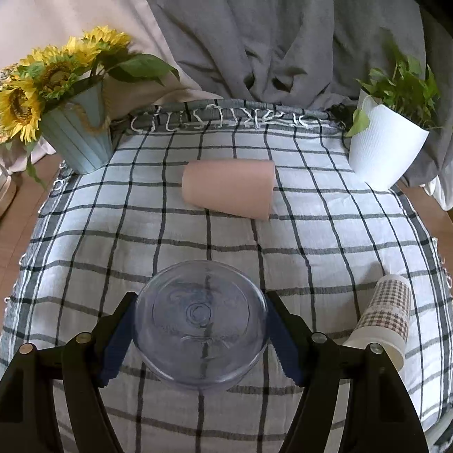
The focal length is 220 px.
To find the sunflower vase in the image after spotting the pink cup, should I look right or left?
left
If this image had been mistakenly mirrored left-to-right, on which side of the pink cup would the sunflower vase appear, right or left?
right
